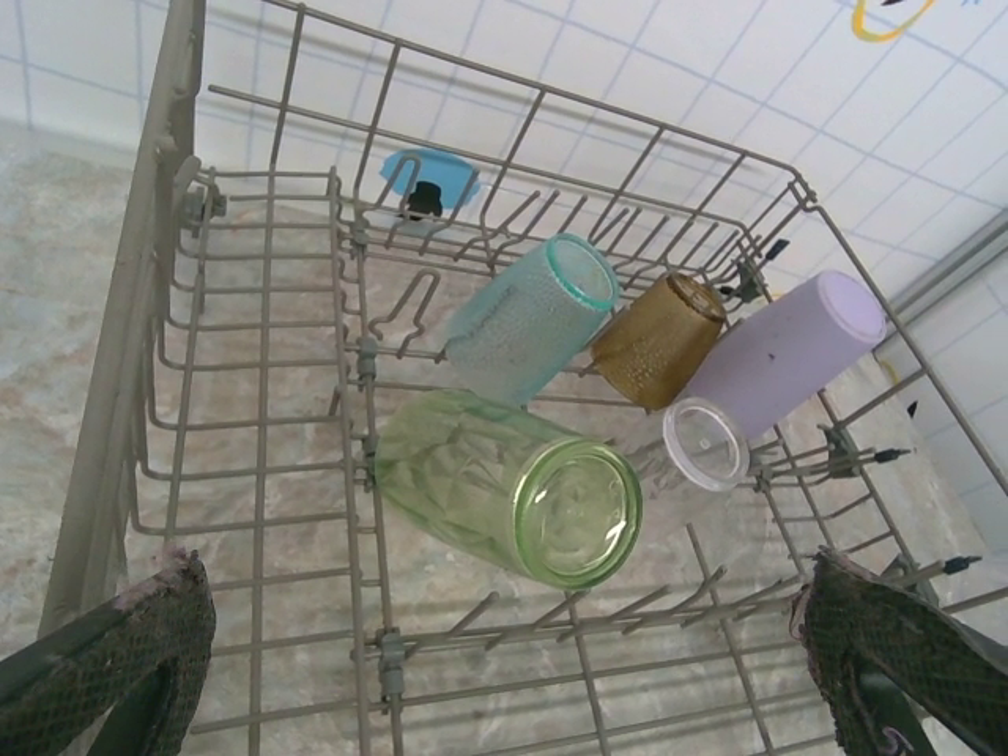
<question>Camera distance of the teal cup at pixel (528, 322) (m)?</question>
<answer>0.360</answer>
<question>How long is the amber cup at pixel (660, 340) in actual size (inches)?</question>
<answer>3.7</answer>
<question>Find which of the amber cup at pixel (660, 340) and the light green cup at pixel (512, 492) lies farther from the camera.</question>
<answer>amber cup</answer>
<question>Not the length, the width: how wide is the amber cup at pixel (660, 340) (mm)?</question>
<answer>64</answer>
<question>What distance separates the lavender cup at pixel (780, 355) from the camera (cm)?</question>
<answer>43.0</answer>
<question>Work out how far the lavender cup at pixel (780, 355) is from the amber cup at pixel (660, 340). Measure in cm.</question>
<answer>8.9</answer>
